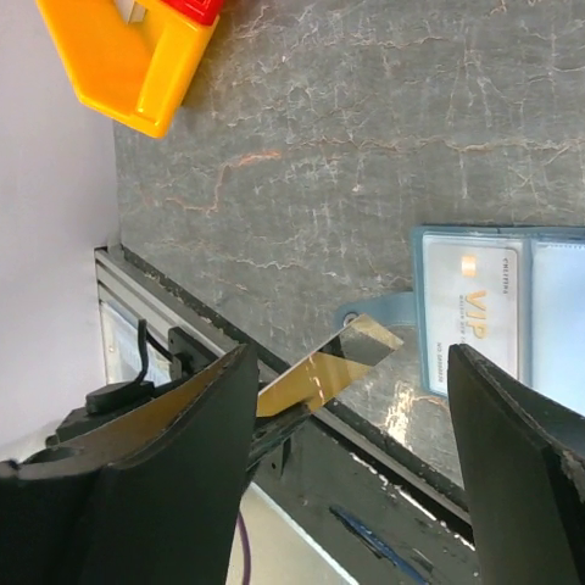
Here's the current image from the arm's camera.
Prompt: To line up with the whitish credit card, should the gripper slide right or left?
Response: right

Prompt: Which sideways direction should the gripper take to line up with the stitched slate-blue holder near x=396, y=310?
Response: right

